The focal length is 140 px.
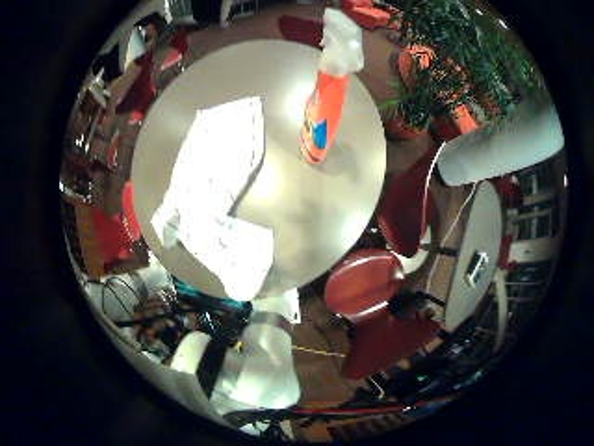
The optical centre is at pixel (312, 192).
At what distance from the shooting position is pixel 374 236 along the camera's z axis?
1.132 m

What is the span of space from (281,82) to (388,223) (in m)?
0.669

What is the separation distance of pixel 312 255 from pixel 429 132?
2461mm

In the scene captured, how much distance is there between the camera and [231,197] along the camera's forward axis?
28.1cm

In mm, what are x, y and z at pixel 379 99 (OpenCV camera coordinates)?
(848, -1182, 1575)

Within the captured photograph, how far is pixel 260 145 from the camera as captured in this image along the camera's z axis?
0.321 meters

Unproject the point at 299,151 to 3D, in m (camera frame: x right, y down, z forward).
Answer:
(-0.043, -0.091, 0.344)

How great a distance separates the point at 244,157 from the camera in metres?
0.301

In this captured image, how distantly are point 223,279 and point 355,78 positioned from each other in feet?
2.349

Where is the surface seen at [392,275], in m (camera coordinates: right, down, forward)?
(0.455, 0.531, 0.675)

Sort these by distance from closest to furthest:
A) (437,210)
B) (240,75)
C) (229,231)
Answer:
1. (229,231)
2. (240,75)
3. (437,210)

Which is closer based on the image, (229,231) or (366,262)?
(229,231)

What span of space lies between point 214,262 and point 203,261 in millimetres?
40

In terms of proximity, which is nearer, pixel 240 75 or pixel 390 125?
pixel 240 75

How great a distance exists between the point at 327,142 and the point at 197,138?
13.64 inches

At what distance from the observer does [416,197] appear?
1.335 ft

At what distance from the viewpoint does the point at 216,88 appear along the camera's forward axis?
0.345 meters

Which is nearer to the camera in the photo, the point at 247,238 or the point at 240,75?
the point at 247,238

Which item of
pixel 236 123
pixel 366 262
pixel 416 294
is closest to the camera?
pixel 236 123

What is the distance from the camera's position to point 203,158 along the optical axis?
0.276 metres

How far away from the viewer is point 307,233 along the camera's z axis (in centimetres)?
31.1

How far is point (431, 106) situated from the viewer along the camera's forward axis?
0.798 metres

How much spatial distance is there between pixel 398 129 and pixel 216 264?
162.2 centimetres
